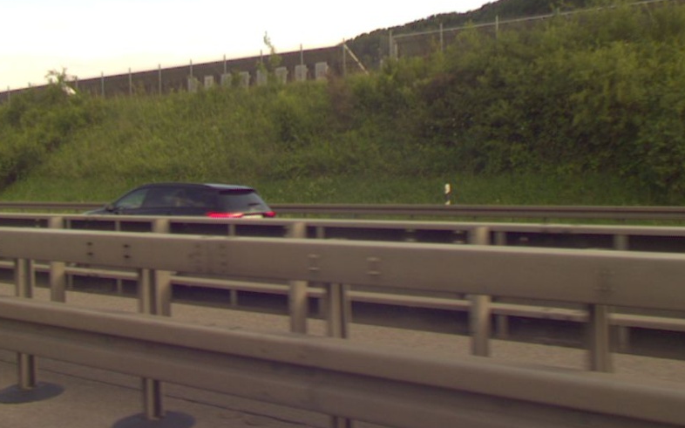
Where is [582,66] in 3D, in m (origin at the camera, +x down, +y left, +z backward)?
(-4.29, -7.11, -26.74)

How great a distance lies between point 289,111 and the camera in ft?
117

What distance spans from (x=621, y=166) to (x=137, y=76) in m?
30.0

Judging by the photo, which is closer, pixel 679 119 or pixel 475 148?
pixel 679 119

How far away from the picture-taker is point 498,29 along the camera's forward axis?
122ft

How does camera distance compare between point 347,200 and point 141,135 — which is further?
point 141,135

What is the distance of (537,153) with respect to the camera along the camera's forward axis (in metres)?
28.7

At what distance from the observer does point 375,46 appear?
39010mm

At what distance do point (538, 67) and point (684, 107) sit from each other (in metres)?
5.78

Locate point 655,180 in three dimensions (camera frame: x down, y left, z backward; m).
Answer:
(-0.97, -8.77, -25.59)

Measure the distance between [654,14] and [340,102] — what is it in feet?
40.1

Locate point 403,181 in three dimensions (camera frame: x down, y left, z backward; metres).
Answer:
(-1.12, -2.12, -31.23)

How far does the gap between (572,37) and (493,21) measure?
236 inches

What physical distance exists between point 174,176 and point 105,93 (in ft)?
58.3

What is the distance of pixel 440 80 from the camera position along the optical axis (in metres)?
30.4

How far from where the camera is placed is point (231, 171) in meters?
36.7

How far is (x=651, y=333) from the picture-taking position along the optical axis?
466 cm

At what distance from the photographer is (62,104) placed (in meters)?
51.6

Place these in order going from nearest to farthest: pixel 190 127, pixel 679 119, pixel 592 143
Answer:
1. pixel 679 119
2. pixel 592 143
3. pixel 190 127

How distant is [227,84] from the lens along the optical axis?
43.3 m

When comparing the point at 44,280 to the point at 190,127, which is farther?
the point at 190,127

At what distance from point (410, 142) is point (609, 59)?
296 inches

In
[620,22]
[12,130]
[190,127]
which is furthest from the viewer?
[12,130]
